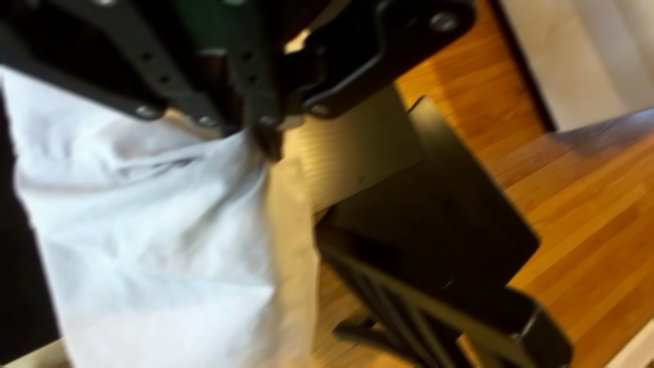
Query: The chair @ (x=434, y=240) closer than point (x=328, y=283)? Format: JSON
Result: {"value": true}
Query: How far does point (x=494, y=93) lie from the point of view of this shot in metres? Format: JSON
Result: {"value_m": 1.71}
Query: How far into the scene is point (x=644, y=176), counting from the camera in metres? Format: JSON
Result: {"value_m": 2.01}
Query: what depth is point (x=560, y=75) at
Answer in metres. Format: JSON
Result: {"value_m": 1.63}
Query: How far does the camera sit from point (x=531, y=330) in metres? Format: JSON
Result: {"value_m": 0.24}
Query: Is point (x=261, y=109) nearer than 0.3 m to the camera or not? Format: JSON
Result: {"value": true}
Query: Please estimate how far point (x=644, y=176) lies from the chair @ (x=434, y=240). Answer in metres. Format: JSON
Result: {"value_m": 1.81}
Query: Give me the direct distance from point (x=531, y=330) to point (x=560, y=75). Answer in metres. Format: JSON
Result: {"value_m": 1.74}
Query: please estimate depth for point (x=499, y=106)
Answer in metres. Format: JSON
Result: {"value_m": 1.70}
